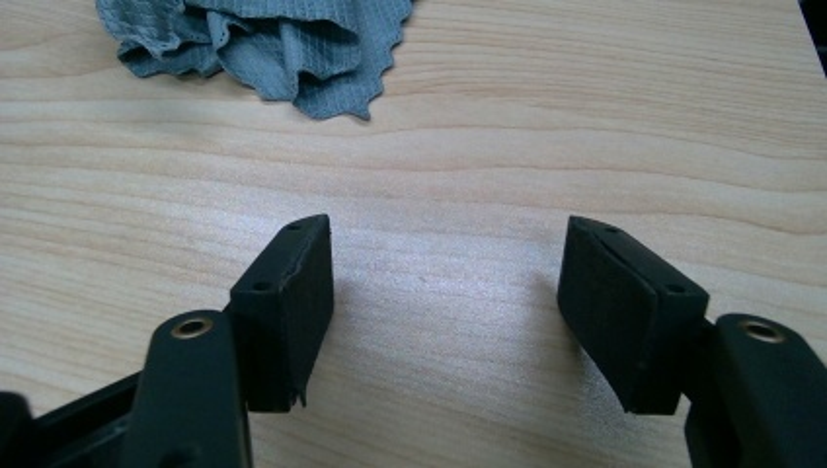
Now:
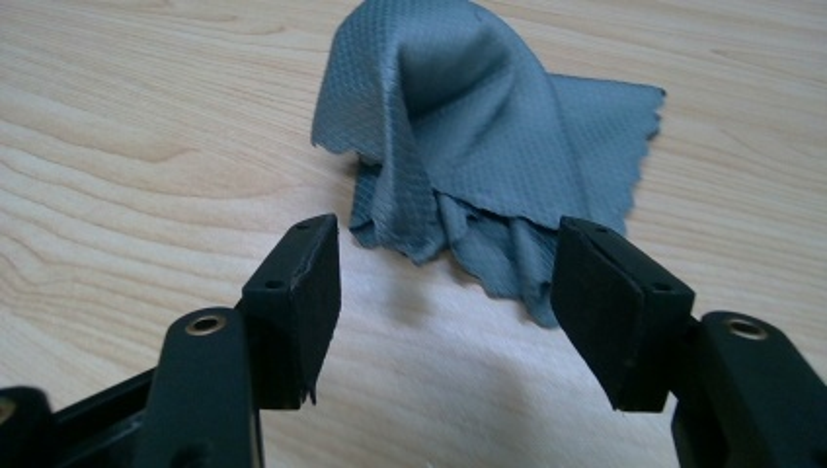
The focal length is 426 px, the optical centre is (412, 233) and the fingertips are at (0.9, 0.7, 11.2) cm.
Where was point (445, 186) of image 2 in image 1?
[212, 3]
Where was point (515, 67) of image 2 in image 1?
out of view
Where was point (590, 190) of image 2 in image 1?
[363, 2]
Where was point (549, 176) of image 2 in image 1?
out of view
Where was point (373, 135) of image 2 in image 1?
out of view
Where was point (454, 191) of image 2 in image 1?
[221, 6]
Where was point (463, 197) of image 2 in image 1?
[228, 10]
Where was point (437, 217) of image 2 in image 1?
[204, 33]
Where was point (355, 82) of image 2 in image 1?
out of view
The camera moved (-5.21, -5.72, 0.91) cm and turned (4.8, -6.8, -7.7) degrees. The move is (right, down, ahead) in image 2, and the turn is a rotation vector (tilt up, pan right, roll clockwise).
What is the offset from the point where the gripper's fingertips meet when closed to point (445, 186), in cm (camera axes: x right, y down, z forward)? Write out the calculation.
Match in image 1: (212, 3)
Lens distortion: small
With the camera's turn undone = (212, 3) rotated by (-4.8, 6.8, 7.7) degrees = (304, 36)
Shift in y = 36 - 186 = -150 px
Pixels from centre = 36 - 233 = -197 px
Depth = (focal length * move down - pixels from centre * move ahead) / shift = (426 * (-5.72) - (-197) * 0.91) / (-150) = (-2436.72 - (-179.27)) / (-150) = -2257.45 / (-150) = 15.0 cm
Right of the camera = (x - centre x) * depth / focal length = (445 - 412) * 15.0 / 426 = 1.2 cm
Down from the camera = (y - centre y) * depth / focal length = (186 - 233) * 15.0 / 426 = -1.7 cm
Offset = (right, down, depth) - fingertips = (1.2, -1.7, 15.0) - (0.9, 0.7, 11.2) = (0.3, -2.4, 3.8) cm
Would the fingertips close on that exact spot? no
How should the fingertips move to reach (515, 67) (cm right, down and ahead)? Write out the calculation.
Match in image 1: out of view, so can't triangulate
Depth by eye ≈ 15.8 cm
Right of the camera = (x - centre x) * depth / focal length = (515 - 412) * 15.8 / 426 = 3.8 cm
Down from the camera = (y - centre y) * depth / focal length = (67 - 233) * 15.8 / 426 = -6.2 cm
Offset = (right, down, depth) - fingertips = (3.8, -6.2, 15.8) - (0.9, 0.7, 11.2) = (2.9, -6.9, 4.6) cm
Would the fingertips close on that exact spot? no
